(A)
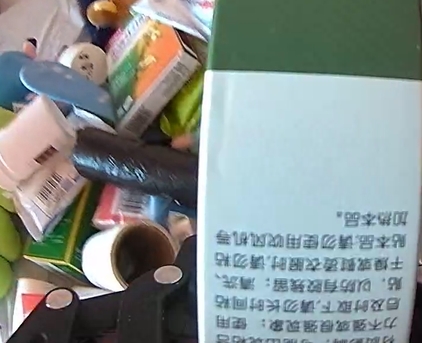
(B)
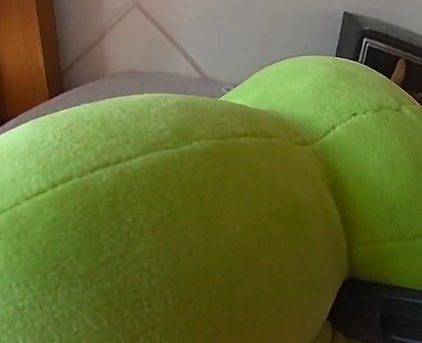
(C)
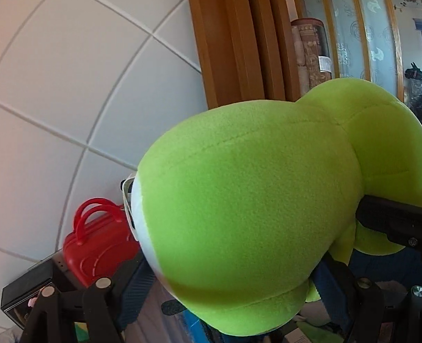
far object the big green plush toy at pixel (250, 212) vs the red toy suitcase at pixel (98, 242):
the red toy suitcase
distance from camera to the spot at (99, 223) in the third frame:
20.6 inches
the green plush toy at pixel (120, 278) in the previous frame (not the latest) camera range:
2.7 inches
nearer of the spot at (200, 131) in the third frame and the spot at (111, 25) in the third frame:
the spot at (200, 131) in the third frame
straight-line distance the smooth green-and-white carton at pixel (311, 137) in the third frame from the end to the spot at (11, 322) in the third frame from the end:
14.2 inches
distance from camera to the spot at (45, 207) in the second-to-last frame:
2.7 inches
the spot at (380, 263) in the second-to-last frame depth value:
4.3 inches
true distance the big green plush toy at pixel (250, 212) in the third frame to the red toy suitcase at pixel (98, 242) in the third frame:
21.1 inches
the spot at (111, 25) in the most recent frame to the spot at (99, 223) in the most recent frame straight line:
23.5 inches
